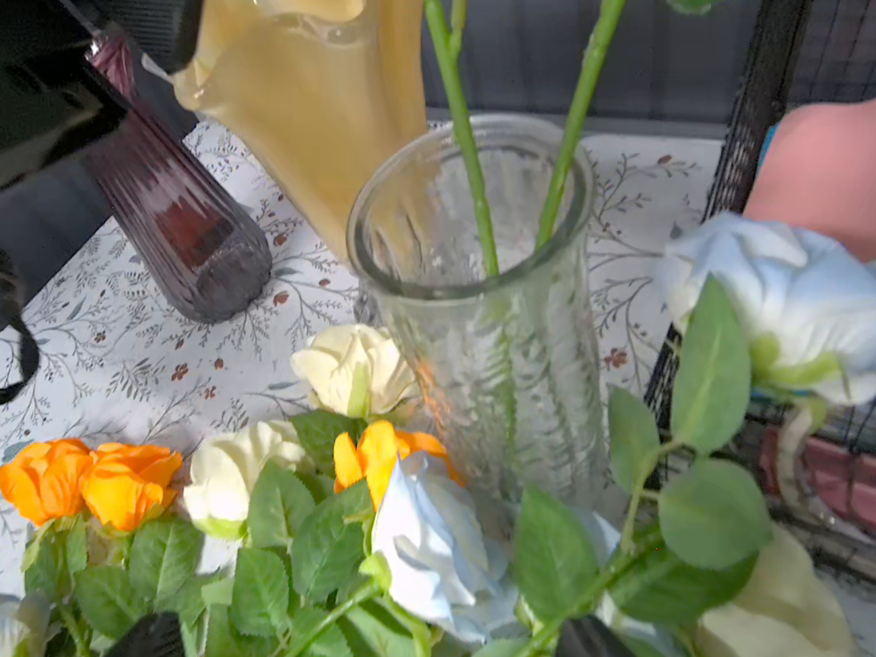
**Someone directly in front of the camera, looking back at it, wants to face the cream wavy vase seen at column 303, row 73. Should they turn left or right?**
Right

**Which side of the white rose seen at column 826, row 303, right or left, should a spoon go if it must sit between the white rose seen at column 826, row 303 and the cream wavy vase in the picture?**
Left

